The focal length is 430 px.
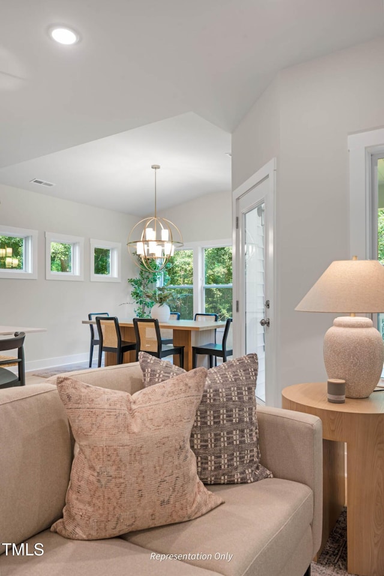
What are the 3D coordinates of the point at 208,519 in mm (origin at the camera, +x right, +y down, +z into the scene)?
(49, 683, 1257)

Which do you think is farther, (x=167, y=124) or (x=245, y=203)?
(x=167, y=124)

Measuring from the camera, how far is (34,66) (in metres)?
2.83

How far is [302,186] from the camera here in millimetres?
2797

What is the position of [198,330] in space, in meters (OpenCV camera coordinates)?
(0.09, 0.53, 5.31)

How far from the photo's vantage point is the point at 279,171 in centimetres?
291

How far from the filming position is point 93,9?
2.29 metres

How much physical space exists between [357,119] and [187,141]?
2.85 m

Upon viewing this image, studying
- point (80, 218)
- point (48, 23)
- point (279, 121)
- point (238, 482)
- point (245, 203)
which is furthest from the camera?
point (80, 218)

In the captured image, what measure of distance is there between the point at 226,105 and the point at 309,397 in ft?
8.27

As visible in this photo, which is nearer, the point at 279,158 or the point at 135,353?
the point at 279,158

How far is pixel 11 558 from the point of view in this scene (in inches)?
42.9

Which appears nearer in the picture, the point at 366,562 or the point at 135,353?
the point at 366,562

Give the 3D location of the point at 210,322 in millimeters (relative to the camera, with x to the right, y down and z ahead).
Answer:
(240, 453, 5598)

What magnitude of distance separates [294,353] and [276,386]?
0.28m

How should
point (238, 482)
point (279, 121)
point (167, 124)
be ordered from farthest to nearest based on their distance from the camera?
1. point (167, 124)
2. point (279, 121)
3. point (238, 482)

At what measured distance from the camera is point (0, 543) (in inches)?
43.1

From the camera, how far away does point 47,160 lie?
18.1ft

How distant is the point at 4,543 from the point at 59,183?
5782 millimetres

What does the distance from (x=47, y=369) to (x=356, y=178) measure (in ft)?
17.3

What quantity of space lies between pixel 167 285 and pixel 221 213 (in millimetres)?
1700

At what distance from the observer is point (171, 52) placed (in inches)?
106

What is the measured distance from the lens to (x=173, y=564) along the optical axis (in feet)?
3.48
